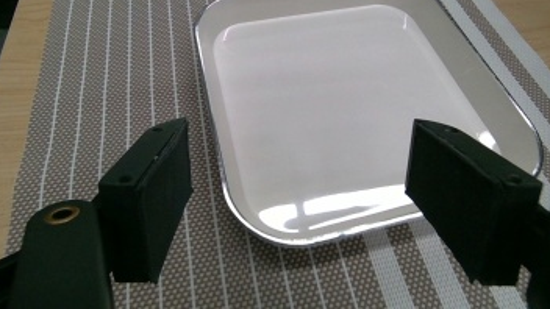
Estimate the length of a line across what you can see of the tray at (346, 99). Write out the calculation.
Physical span ≈ 15.2 cm
Edge pixels: (216, 130), (498, 79)
Span in the image = √((498 - 216)² + (130 - 79)²) = 287 px
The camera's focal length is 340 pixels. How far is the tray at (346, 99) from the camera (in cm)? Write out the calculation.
Distance = focal length × physical span / span in the image = 340 × 15.2 / 287 = 18.0 cm
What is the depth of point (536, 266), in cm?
6.3
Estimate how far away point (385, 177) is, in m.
0.17
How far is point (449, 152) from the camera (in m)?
0.08
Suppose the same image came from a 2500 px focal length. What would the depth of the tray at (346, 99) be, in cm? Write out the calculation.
Distance = focal length × physical span / span in the image = 2500 × 15.2 / 287 = 132.4 cm
